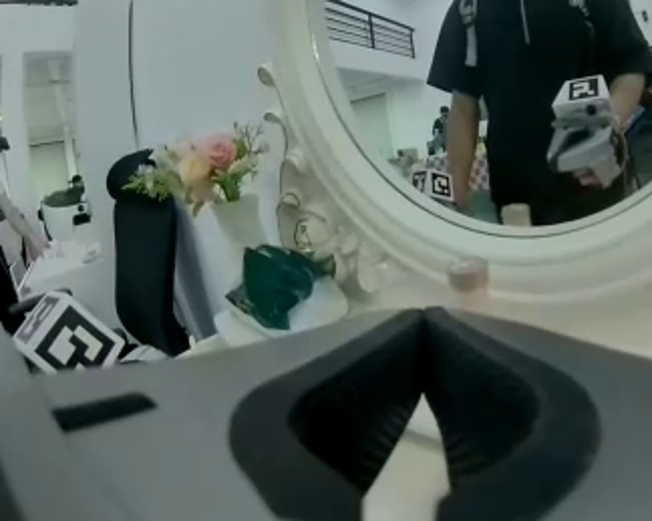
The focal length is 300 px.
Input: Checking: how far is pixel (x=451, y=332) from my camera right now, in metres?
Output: 0.094 m
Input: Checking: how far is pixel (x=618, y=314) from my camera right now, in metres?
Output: 0.178 m
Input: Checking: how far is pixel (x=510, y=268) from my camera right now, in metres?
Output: 0.224 m
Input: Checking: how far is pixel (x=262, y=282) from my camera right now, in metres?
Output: 0.401 m
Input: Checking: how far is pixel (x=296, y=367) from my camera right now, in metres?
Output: 0.083 m
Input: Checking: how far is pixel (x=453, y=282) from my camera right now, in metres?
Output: 0.210 m
